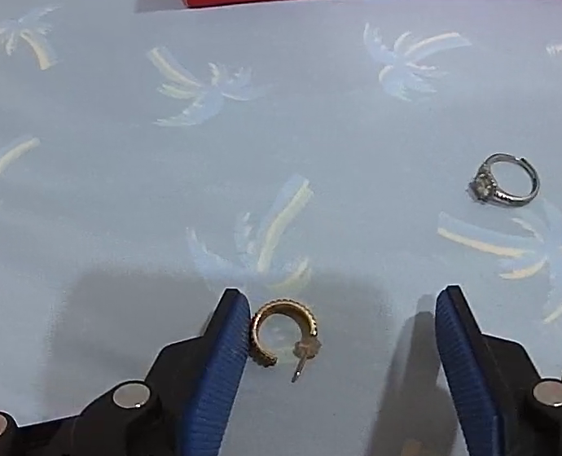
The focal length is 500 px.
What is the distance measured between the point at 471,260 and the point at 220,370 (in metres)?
0.080

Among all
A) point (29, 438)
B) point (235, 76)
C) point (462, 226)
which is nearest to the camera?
point (29, 438)

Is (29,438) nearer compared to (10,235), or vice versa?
(29,438)

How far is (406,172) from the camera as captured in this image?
154 mm

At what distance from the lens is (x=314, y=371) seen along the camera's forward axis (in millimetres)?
123

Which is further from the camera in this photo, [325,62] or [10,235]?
[325,62]

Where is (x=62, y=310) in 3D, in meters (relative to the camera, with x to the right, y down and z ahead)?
(-0.062, 0.025, 0.132)

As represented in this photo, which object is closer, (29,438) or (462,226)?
(29,438)

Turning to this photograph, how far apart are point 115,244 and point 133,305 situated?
2.1 cm

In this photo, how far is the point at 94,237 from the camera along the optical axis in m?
0.144

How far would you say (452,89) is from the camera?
173 mm

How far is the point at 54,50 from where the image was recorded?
7.52 inches

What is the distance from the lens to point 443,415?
11.5 centimetres

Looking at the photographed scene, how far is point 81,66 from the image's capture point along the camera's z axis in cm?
18.4

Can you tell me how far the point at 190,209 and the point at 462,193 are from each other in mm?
84

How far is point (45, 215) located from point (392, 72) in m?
0.133

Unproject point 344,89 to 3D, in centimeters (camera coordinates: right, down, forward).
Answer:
(2.3, -5.0, 17.4)

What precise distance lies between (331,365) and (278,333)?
16 mm

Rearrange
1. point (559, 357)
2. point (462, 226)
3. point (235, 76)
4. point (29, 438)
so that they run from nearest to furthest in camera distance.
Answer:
point (29, 438), point (559, 357), point (462, 226), point (235, 76)

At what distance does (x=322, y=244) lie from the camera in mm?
141

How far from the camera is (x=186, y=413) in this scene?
0.080 m

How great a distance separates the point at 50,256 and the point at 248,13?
12.8 cm

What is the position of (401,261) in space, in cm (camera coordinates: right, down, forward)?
(3.4, 1.0, 13.8)
